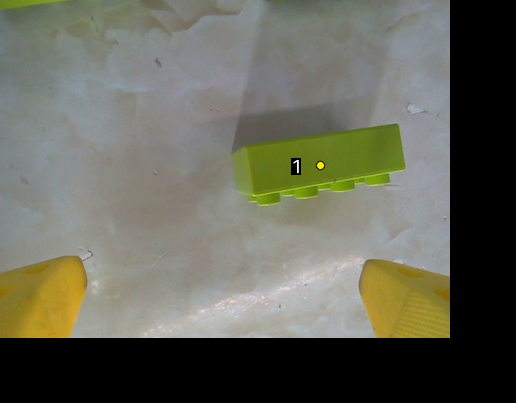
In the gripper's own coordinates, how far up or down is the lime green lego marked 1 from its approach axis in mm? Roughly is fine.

Up: 28 mm

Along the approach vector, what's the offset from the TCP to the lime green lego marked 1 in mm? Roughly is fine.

Roughly 26 mm

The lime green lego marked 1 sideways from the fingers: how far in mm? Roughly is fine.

Right: 37 mm

